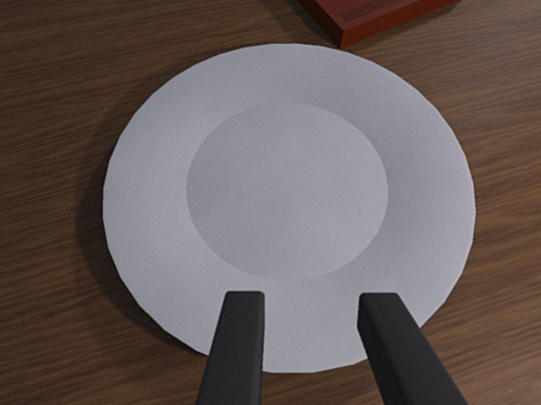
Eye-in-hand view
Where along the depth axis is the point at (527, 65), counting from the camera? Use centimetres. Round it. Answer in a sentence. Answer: From the viewpoint of this photo, the point at (527, 65) is 32 cm away.
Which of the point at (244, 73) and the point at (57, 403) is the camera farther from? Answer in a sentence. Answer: Of the point at (244, 73) and the point at (57, 403), the one sitting further away is the point at (244, 73).
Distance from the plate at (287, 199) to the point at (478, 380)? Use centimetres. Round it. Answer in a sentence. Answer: The 3D distance between the point at (478, 380) and the plate at (287, 199) comes to 17 cm.
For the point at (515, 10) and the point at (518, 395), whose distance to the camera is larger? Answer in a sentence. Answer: Comparing how far the point at (515, 10) and the point at (518, 395) are from the camera, the farther is the point at (515, 10).
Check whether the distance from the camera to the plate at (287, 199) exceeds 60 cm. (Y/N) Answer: N
